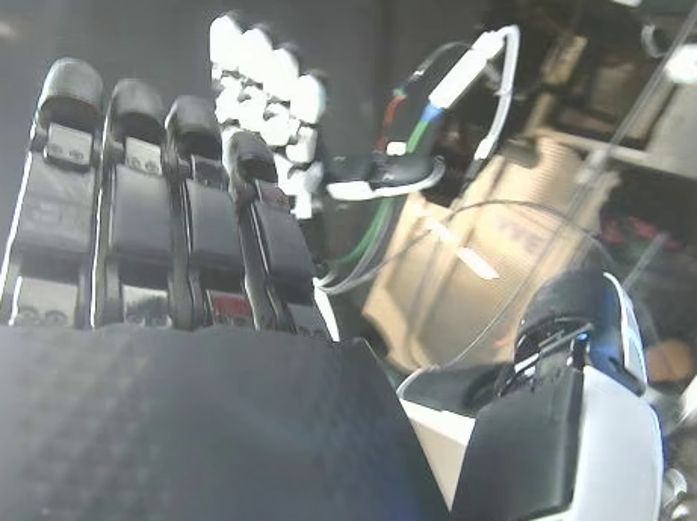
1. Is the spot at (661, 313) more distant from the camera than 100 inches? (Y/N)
N.
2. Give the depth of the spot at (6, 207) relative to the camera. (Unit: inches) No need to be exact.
31 inches.
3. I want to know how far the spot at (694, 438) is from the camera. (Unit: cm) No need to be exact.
46 centimeters.
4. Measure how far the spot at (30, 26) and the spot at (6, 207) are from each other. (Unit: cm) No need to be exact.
28 centimeters.
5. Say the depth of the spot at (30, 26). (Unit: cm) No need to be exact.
71 centimeters.
